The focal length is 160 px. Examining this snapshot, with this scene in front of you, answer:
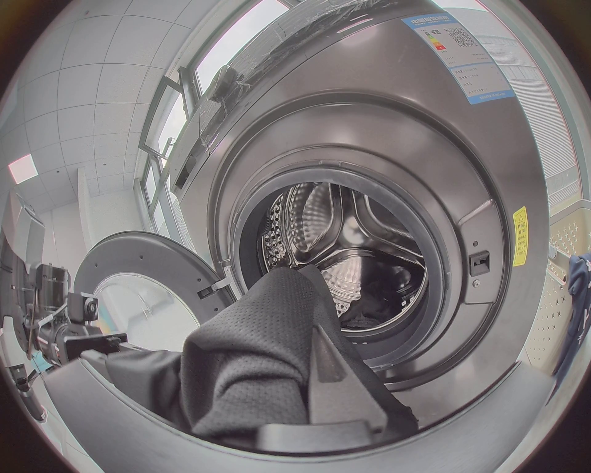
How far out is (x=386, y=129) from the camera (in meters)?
0.113

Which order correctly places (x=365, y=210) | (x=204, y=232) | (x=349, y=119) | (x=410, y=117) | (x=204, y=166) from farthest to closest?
(x=365, y=210) > (x=204, y=232) > (x=204, y=166) > (x=349, y=119) > (x=410, y=117)

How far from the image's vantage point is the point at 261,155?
191 millimetres

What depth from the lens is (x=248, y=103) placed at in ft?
0.531

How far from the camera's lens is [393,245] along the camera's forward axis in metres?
0.399

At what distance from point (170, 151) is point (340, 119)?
104.31 inches

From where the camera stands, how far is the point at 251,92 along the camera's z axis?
0.504 feet

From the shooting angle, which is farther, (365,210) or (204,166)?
(365,210)

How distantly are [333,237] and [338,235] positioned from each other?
22 millimetres

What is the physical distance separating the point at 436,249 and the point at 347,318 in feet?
0.831

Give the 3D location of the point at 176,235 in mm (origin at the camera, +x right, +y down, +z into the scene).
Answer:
(-1829, -19, 2103)

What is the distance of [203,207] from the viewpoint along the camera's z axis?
0.283 m

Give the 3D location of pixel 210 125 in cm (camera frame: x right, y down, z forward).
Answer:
(-13.4, -17.3, 20.0)

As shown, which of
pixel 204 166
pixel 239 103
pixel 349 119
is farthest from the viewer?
pixel 204 166

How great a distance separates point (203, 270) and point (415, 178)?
1.158 feet

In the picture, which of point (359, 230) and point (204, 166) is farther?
point (359, 230)

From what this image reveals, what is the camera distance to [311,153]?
15.9 cm

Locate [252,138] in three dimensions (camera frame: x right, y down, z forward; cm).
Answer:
(-5.7, -12.8, 18.5)

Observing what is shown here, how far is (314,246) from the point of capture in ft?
1.749

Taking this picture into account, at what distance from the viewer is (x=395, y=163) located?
0.121 meters

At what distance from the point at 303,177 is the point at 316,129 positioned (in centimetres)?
5.4

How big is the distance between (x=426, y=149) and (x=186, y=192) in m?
0.408

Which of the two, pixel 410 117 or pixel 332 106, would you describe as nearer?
pixel 410 117
